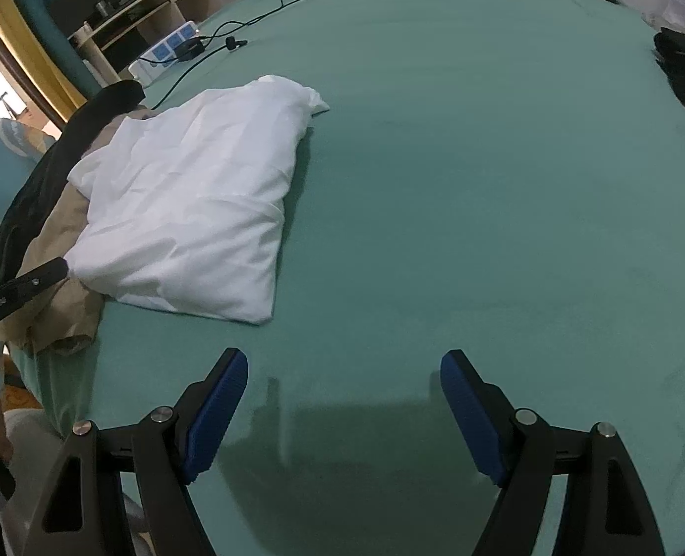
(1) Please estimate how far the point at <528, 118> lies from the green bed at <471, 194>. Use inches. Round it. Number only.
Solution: 4
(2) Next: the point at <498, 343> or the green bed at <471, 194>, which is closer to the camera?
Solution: point at <498, 343>
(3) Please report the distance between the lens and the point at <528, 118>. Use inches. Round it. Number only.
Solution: 8
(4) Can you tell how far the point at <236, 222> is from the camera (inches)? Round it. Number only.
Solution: 6
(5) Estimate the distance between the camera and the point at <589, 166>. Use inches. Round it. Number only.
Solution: 7
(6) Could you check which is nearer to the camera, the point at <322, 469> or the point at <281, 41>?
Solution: point at <322, 469>
